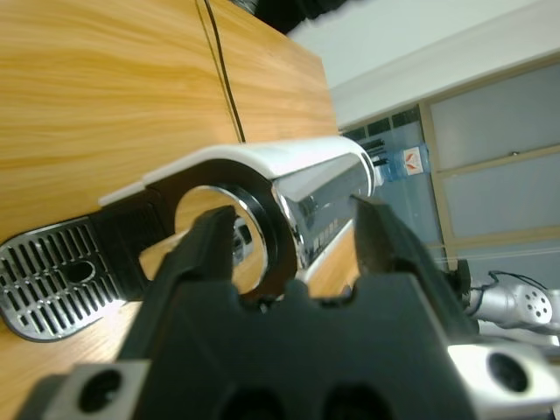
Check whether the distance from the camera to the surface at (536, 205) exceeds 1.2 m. Yep
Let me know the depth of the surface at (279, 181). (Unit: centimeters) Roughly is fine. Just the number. 13
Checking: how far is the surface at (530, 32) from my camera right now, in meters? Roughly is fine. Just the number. 1.53
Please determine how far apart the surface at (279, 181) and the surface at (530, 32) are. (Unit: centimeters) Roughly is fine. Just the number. 240
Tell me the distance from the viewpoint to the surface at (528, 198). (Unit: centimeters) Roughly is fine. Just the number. 189
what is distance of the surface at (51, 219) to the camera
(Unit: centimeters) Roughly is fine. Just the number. 21
